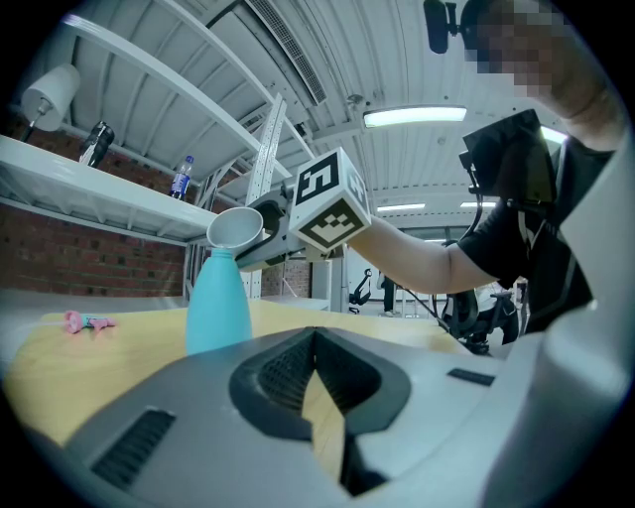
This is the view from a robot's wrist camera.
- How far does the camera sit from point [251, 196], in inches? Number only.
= 22.5
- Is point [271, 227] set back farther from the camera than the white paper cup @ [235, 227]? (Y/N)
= Y
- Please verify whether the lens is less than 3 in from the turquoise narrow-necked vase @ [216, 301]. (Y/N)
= N
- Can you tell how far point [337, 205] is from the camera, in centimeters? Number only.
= 13.0
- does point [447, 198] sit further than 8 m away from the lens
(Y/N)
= N
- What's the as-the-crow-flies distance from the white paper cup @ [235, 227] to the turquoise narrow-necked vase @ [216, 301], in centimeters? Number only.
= 12.4
